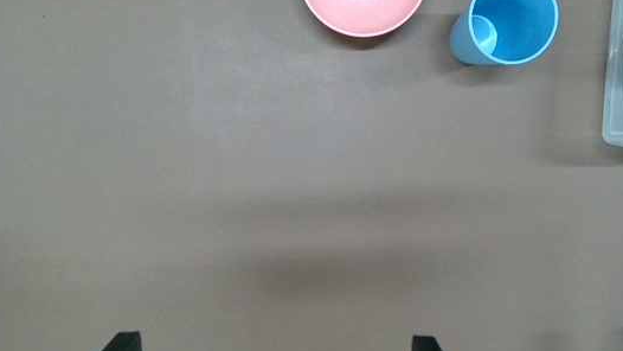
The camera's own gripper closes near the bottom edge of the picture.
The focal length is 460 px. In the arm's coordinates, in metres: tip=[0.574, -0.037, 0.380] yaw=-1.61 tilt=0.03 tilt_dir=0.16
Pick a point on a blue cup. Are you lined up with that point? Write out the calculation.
Blue cup: pixel (509, 23)
Going straight down, the gripper lands at: (300, 201)
Gap right in the picture ≈ 0.227 m
Gap up in the picture ≈ 0.193 m
Picture right, in the arm's axes = (cos(yaw), sin(yaw)) = (cos(-1.61), sin(-1.61)) = (-0.039, -0.999)
Picture up, in the arm's axes = (-sin(yaw), cos(yaw)) = (0.999, -0.039)
Move = gap right × picture right + gap up × picture up = 0.227 × (-0.039, -0.999) + 0.193 × (0.999, -0.039) = (0.184, -0.234) m
Goal = tip + move = (0.574, -0.037) + (0.184, -0.234) = (0.758, -0.271) m
Distance to move = √(0.184² + (-0.234)²) = 0.298 m
Lined up (within 0.02 m)? 0.298 ≥ 0.02, so no
